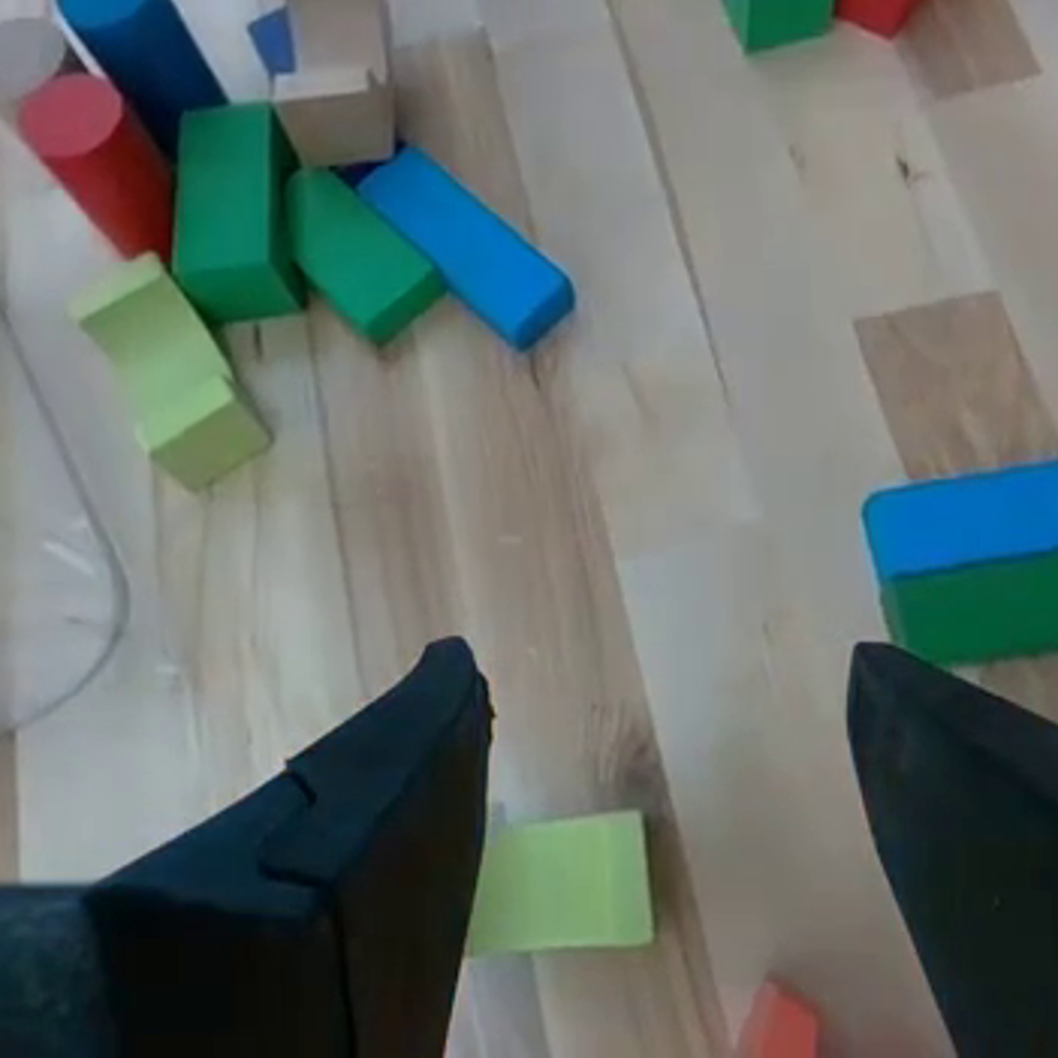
**To increase the gap between the pale unpainted wooden block at [333, 97] and the light green block at [565, 866] by moving only the pale unpainted wooden block at [333, 97], do I sweep it right or left in the image?**
left

**Reading the photo right to left like a line of Arabic text, do you come to the red cylinder at [91, 143] after or before the photo's centre?**
after

**Swiping on a touchscreen showing this image from the red cylinder at [91, 143] straight over to the pale unpainted wooden block at [333, 97], would the swipe go right or left?**
right

